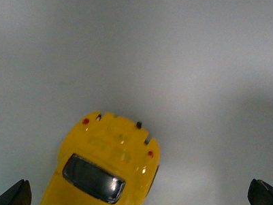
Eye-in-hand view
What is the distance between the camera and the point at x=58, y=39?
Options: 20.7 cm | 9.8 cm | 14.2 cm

14.2 cm

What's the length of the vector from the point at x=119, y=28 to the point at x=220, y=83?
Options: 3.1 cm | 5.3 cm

5.3 cm

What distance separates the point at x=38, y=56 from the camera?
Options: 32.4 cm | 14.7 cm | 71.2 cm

14.7 cm

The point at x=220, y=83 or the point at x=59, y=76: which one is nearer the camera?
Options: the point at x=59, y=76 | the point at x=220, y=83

the point at x=220, y=83

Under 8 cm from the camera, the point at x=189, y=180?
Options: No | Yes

No

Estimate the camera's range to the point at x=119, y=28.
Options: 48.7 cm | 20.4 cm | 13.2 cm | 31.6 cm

13.2 cm

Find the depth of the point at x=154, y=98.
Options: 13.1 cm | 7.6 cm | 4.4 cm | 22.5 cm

13.1 cm

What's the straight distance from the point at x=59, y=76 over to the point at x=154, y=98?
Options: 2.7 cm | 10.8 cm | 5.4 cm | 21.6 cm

5.4 cm

